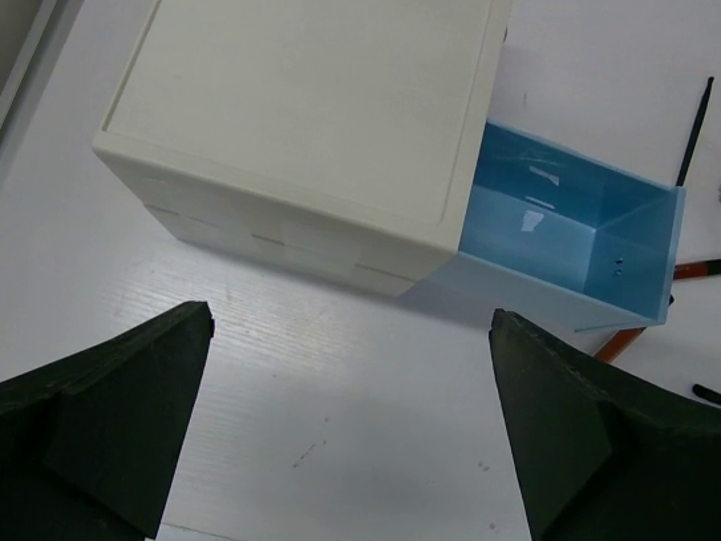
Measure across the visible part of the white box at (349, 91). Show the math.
Physical span ~ 16.5 cm
Endpoints: (137, 45), (485, 121)
Span in the image = sqrt((485 - 137)**2 + (121 - 45)**2) = 356 px
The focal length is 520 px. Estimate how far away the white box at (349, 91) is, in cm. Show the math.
Depth = focal length * physical span / span in the image = 520 * 16.5 / 356 = 24.1 cm
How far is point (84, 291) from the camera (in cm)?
36.5
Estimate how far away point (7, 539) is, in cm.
7.1
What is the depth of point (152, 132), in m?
0.229
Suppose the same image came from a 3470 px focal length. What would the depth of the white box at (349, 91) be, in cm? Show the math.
Depth = focal length * physical span / span in the image = 3470 * 16.5 / 356 = 160.8 cm
